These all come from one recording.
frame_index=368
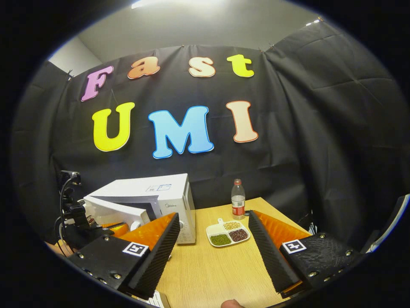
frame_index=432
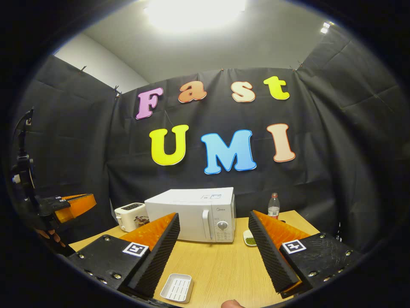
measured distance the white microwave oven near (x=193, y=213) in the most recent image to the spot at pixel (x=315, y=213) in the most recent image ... 85.4 centimeters
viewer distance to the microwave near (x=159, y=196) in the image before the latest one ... 38.5 centimeters
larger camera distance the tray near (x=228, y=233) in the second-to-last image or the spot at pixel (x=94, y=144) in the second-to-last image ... The spot at pixel (x=94, y=144) in the second-to-last image
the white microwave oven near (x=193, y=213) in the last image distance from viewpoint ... 52.1 centimeters
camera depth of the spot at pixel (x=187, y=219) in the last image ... 52.6 centimeters
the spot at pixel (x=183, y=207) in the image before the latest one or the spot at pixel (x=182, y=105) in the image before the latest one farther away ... The spot at pixel (x=182, y=105) in the image before the latest one
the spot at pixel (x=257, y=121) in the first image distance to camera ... 81.7 centimeters
